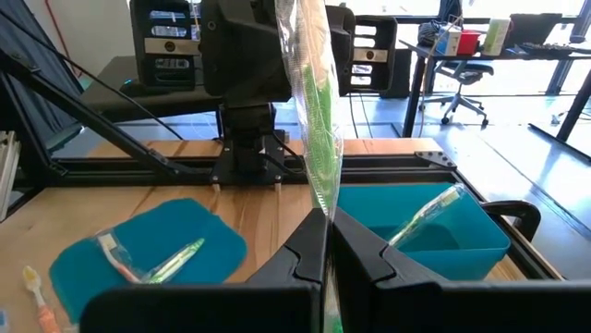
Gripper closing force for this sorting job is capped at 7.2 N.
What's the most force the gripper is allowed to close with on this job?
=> 7.2 N at most
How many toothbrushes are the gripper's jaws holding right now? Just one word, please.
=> One
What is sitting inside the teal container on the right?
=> A toothbrush in a clear wrapper is in the teal container.
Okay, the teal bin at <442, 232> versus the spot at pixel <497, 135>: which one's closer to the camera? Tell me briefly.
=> Going with the teal bin at <442, 232>.
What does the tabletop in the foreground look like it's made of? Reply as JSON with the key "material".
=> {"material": "wood"}
